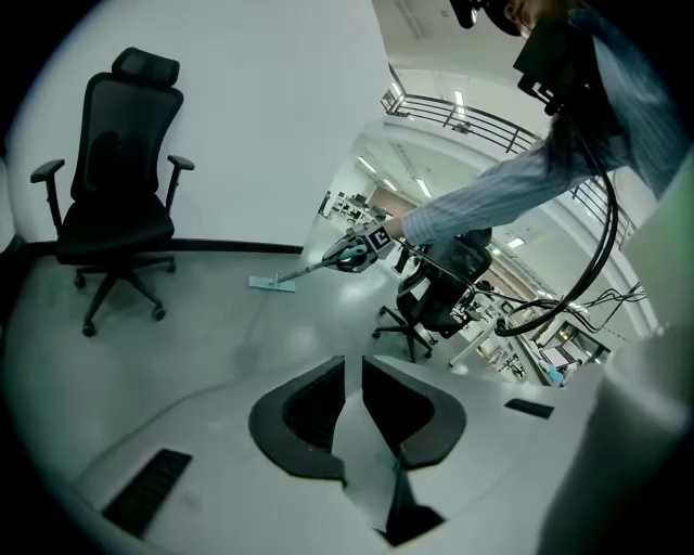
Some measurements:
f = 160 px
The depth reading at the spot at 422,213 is 1.1 ft.
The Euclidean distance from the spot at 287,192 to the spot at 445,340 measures 8.2 ft.
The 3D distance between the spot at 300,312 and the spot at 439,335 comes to 6.2 ft.
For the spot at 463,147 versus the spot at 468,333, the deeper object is the spot at 468,333.
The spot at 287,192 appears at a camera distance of 4.1 ft.
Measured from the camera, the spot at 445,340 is 6.3 ft away.
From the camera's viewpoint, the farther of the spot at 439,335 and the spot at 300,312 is the spot at 439,335.
